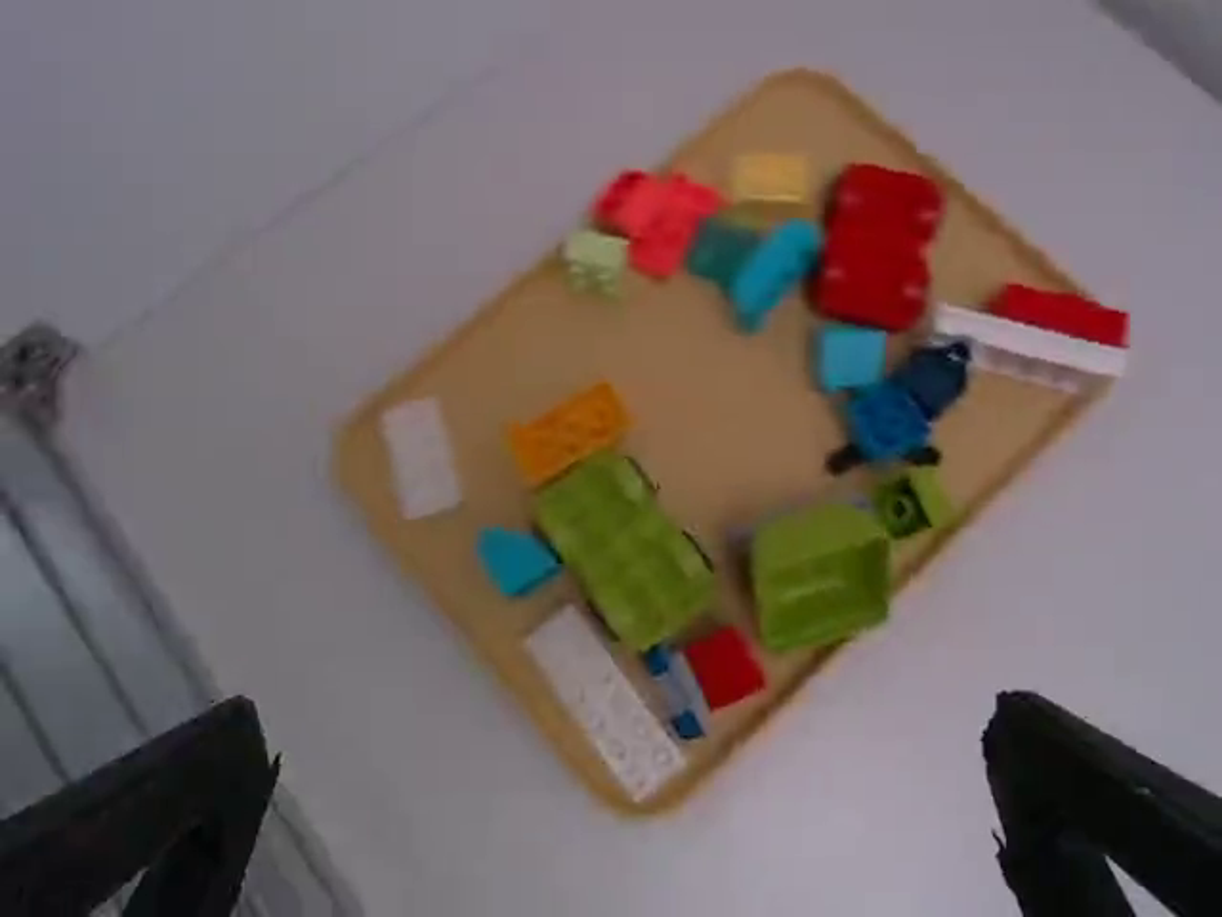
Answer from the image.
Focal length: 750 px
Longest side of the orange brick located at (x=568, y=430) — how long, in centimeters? I make the orange brick located at (x=568, y=430) about 6.4 cm.
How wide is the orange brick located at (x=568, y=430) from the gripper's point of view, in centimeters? 3.2 cm
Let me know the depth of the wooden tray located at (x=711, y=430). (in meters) 0.411 m.
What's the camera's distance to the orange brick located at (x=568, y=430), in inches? It's about 15.4 in away.
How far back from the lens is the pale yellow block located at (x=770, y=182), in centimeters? Depth: 43.0 cm.
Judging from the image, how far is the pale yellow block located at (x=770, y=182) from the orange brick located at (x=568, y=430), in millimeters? Approximately 189 mm.
